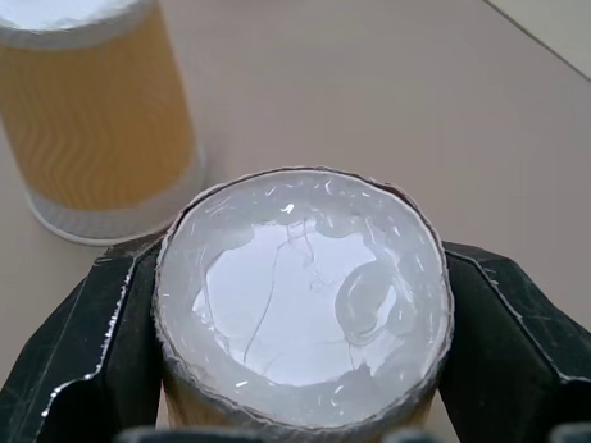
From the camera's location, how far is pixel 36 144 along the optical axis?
0.155m

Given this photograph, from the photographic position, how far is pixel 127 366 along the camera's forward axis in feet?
0.215

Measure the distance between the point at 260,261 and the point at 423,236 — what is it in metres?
0.028

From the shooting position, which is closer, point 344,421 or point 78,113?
point 344,421

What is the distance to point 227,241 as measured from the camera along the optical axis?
0.287 ft

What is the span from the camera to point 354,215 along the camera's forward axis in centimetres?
9.4

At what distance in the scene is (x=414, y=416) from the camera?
0.243ft

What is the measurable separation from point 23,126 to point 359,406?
13.7 cm

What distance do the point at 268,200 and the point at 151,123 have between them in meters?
0.086

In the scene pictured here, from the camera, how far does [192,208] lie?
0.091 metres

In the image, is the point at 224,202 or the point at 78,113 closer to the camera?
the point at 224,202

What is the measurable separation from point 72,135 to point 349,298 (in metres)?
0.112

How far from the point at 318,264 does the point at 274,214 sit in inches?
0.55

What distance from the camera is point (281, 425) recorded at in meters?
0.068

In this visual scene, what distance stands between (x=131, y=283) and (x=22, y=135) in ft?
0.362

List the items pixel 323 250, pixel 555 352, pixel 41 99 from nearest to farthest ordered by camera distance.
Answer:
1. pixel 555 352
2. pixel 323 250
3. pixel 41 99

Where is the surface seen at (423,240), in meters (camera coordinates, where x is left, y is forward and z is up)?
(-0.021, 0.087, -0.003)

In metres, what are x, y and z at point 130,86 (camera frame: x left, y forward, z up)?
(0.050, 0.151, 0.041)

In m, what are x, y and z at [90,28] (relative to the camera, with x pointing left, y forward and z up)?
(0.055, 0.133, 0.052)

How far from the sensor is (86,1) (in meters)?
0.137

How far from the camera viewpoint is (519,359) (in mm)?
67

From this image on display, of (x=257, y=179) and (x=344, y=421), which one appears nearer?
(x=344, y=421)

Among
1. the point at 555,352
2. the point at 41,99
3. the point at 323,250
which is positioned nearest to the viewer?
the point at 555,352
